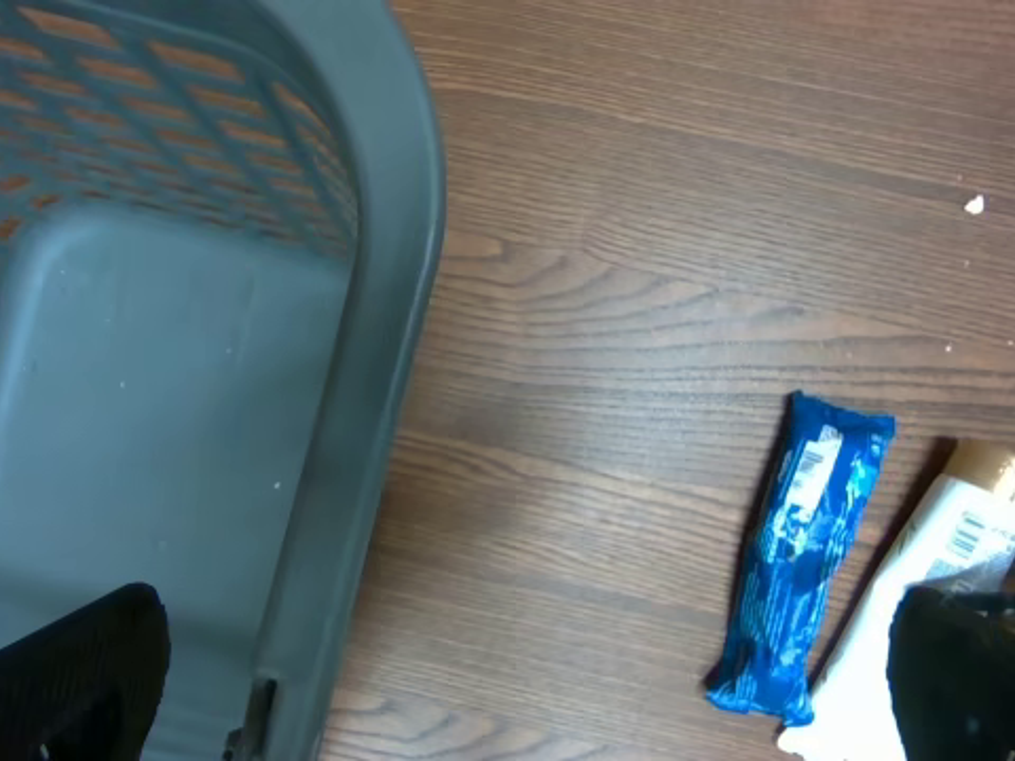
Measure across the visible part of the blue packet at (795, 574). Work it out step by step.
True span ~ 17.9 cm
Edge pixels: (756, 711), (843, 411)
Span in the image = sqrt((843 - 756)**2 + (711 - 411)**2) = 312 px
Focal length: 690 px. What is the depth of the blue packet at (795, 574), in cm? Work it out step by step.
Depth = focal length * true span / span in the image = 690 * 17.9 / 312 = 39.6 cm
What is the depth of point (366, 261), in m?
0.132
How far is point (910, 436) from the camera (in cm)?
41.4
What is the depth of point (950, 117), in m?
0.416
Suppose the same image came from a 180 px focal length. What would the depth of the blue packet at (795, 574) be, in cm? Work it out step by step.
Depth = focal length * true span / span in the image = 180 * 17.9 / 312 = 10.3 cm
